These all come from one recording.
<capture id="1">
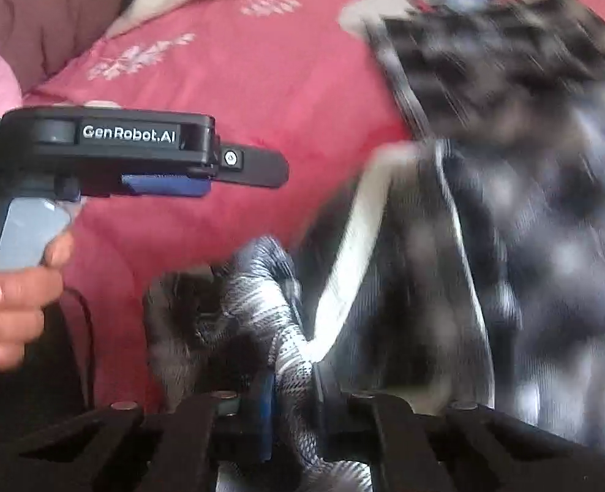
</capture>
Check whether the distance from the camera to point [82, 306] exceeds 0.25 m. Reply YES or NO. YES
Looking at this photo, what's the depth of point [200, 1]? 0.638 m
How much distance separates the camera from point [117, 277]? 0.364 m
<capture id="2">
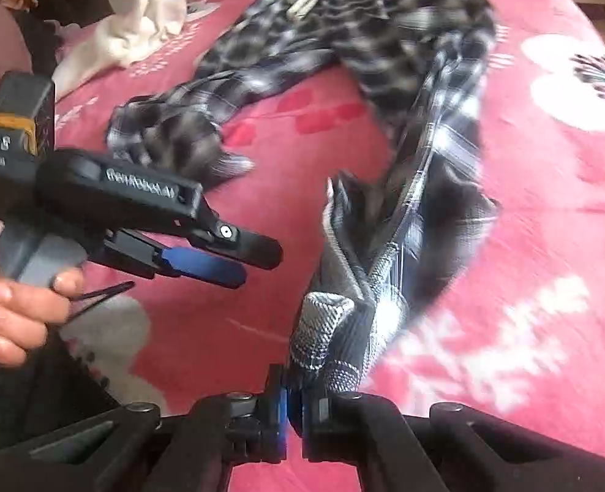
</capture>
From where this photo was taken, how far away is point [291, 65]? 0.551 m
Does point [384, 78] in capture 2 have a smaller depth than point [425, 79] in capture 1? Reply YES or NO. NO
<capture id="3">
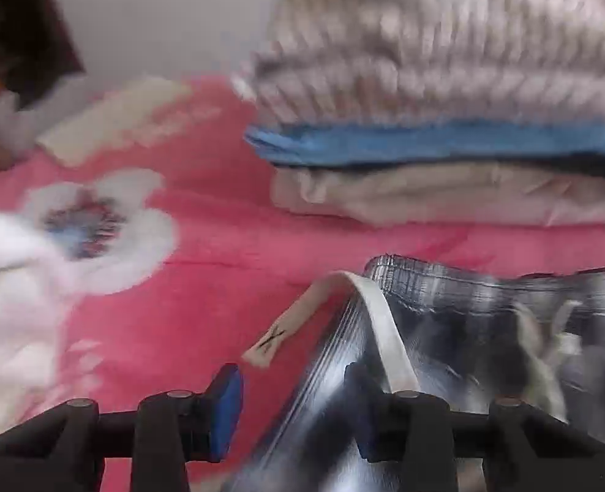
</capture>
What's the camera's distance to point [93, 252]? 0.354 m
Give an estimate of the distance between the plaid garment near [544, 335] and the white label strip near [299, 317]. 0.137 m
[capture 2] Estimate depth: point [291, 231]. 0.385 m
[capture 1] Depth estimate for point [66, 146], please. 0.172 m
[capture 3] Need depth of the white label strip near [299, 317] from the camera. 0.261 m
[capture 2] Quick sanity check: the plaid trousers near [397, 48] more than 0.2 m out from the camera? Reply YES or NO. YES
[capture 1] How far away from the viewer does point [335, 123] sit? 0.402 m
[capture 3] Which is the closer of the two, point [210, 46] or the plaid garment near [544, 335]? The plaid garment near [544, 335]
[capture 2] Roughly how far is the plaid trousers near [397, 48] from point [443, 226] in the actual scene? 0.305 m
